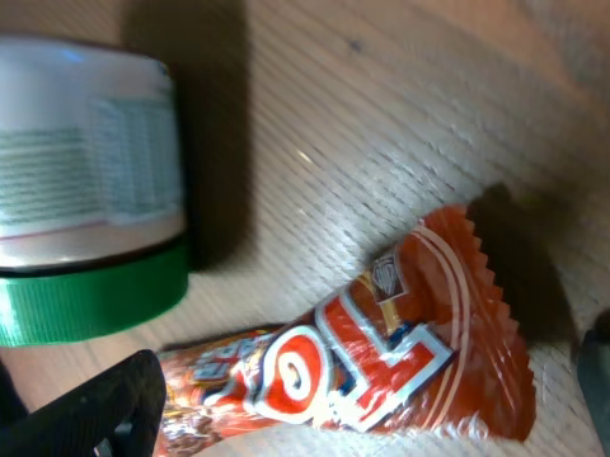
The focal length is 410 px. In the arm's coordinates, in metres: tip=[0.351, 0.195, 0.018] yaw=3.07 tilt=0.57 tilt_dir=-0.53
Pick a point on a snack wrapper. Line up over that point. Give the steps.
Snack wrapper: at (402, 359)
Spot straight below the gripper: (360, 376)
Offset right in the image ≈ 0.010 m
Offset up in the image ≈ 0.006 m
Image right, in the arm's axes = (cos(yaw), sin(yaw)) = (cos(3.07), sin(3.07)) = (-0.997, 0.072)
Image up, in the arm's axes = (-sin(yaw), cos(yaw)) = (-0.072, -0.997)
Move = offset right × image right + offset up × image up = 0.010 × (-0.997, 0.072) + 0.006 × (-0.072, -0.997) = (-0.010, -0.005) m
New position = tip + move = (0.351, 0.195) + (-0.010, -0.005) = (0.341, 0.190) m
Length of the move = √((-0.010)² + (-0.005)²) = 0.011 m
Lined up before moving (within 0.02 m)? 0.011 < 0.02, so yes
